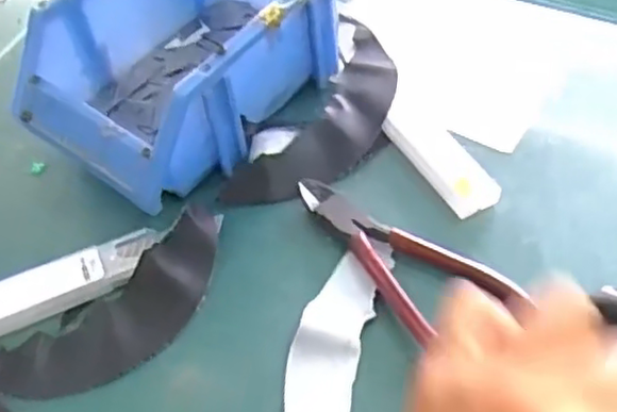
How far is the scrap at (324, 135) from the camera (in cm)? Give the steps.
Edge pixels: (362, 23), (235, 207)
True size ≈ 13.1 cm
Apparent size = √((362 - 235)² + (207 - 23)²) = 224 px
Focal length ≈ 730 px
Depth = focal length · true size / apparent size = 730 · 13.1 / 224 = 42.7 cm
